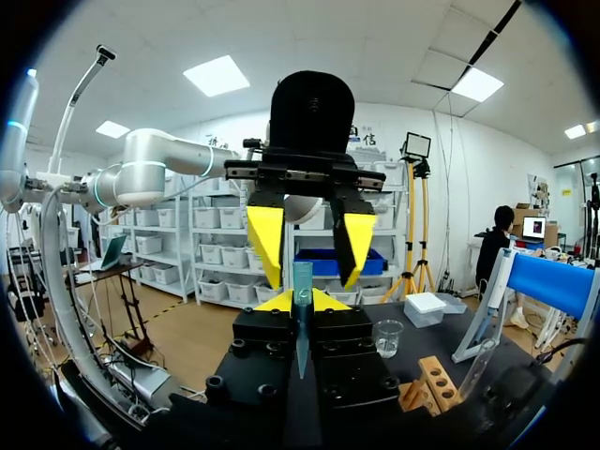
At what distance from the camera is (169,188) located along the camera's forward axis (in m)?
2.105

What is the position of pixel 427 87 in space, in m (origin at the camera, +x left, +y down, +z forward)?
(-1.509, -1.595, 1.652)

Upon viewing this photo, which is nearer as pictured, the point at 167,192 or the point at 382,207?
the point at 382,207

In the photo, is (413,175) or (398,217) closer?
(413,175)

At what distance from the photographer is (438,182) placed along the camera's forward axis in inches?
83.81

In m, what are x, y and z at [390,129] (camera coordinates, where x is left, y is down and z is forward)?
(-1.136, -1.168, 2.235)

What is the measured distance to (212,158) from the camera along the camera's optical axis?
0.515 meters

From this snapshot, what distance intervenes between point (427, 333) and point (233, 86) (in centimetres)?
262.2

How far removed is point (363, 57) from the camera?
1414mm

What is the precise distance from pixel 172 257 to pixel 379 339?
9.162 feet

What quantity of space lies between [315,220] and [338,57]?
1696 millimetres

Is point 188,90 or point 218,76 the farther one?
point 188,90

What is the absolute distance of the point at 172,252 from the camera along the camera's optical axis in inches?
101.02

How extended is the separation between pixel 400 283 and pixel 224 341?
6.396 ft

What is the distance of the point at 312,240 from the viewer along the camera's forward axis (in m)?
2.415

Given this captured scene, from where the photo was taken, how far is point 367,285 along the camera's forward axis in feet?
6.842

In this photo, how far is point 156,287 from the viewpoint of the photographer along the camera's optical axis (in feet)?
7.130
